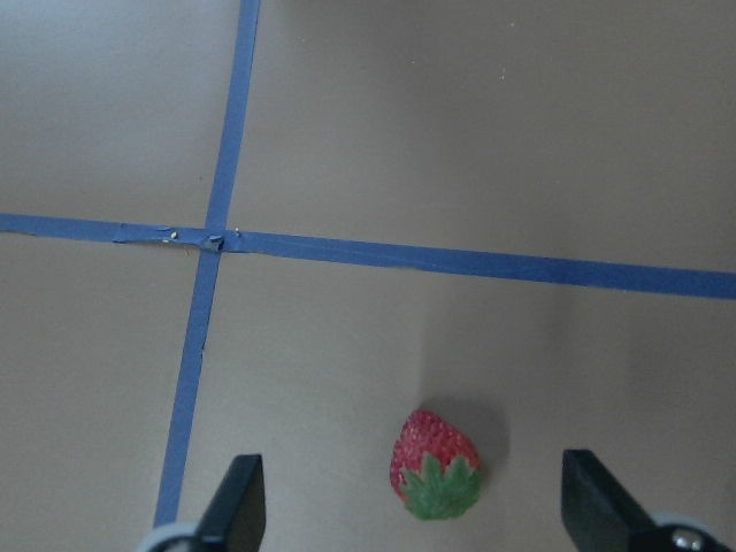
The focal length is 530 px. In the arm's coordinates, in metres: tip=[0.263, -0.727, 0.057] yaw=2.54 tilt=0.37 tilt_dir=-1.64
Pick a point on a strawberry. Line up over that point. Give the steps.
Strawberry: at (435, 462)
Spot straight below the gripper: (420, 458)
Gap right in the image ≈ 0.005 m
Gap up in the image ≈ -0.002 m
Image right, in the arm's axes = (cos(yaw), sin(yaw)) = (cos(2.54), sin(2.54)) = (-0.824, 0.566)
Image up, in the arm's axes = (-sin(yaw), cos(yaw)) = (-0.566, -0.824)
Move = gap right · image right + gap up · image up = 0.005 · (-0.824, 0.566) + (-0.002) · (-0.566, -0.824) = (-0.003, 0.004) m
Goal = tip + move = (0.263, -0.727) + (-0.003, 0.004) = (0.260, -0.723) m
Length of the move = √((-0.003)² + 0.004²) = 0.005 m
Lined up to begin with (within 0.02 m)? 0.005 < 0.02, so yes
